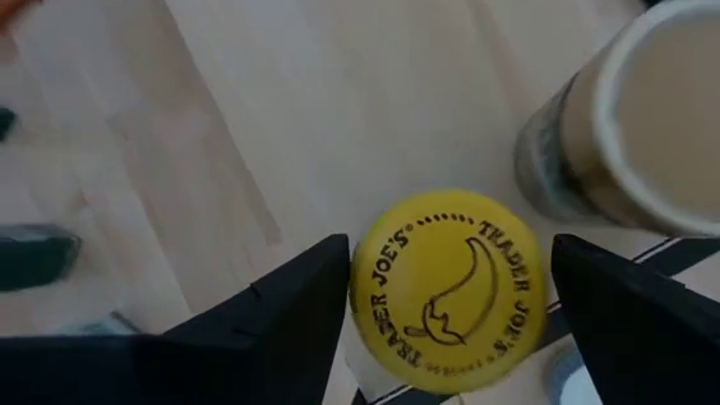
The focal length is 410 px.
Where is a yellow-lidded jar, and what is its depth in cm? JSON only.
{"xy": [447, 290], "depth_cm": 8.5}
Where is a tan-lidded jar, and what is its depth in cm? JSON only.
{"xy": [690, 104], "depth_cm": 9.9}
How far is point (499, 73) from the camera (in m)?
0.216
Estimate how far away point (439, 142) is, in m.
0.212
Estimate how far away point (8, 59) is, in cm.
37.9
